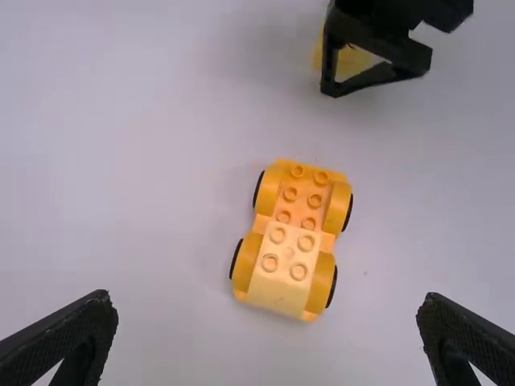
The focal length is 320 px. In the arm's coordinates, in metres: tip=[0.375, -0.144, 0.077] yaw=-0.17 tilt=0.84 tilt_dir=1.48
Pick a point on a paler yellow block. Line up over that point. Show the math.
Paler yellow block: at (283, 273)
Where the gripper would land: (278, 315)
Offset right in the picture ≈ 0.004 m
Offset up in the picture ≈ 0.021 m
Picture right, in the arm's axes = (cos(yaw), sin(yaw)) = (cos(-0.17), sin(-0.17)) = (0.986, -0.169)
Picture up, in the arm's axes = (-sin(yaw), cos(yaw)) = (0.169, 0.986)
Move = offset right × picture right + offset up × picture up = 0.004 × (0.986, -0.169) + 0.021 × (0.169, 0.986) = (0.007, 0.020) m
Target = tip + move = (0.375, -0.144) + (0.007, 0.020) = (0.382, -0.124) m
Length of the move = √(0.007² + 0.020²) = 0.021 m
Lined up to begin with (within 0.02 m)? 0.021 ≥ 0.02, so no
